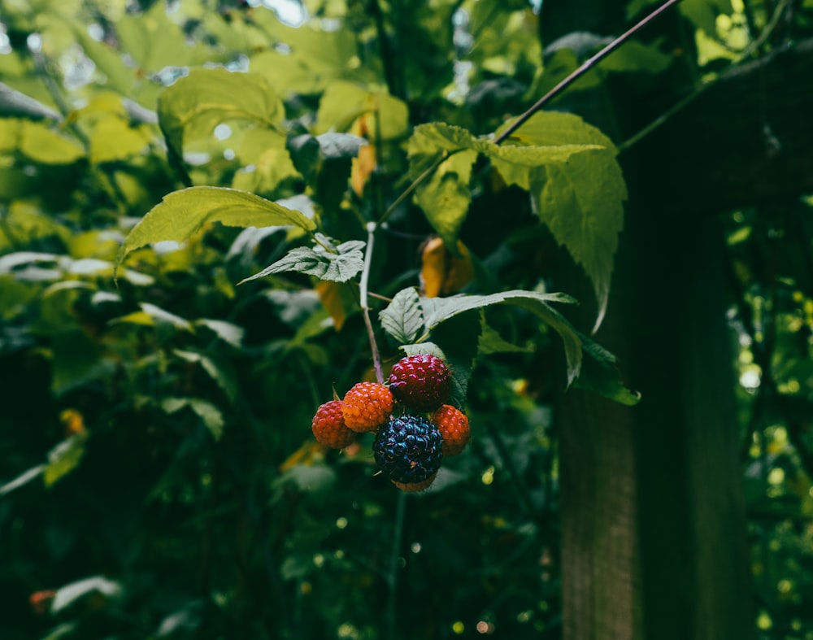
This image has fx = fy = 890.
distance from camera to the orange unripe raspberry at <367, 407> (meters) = 0.164
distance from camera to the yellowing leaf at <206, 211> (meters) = 0.183
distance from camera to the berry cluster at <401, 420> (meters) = 0.166
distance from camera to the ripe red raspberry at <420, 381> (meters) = 0.163
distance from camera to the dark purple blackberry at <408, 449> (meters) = 0.160
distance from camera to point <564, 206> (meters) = 0.229
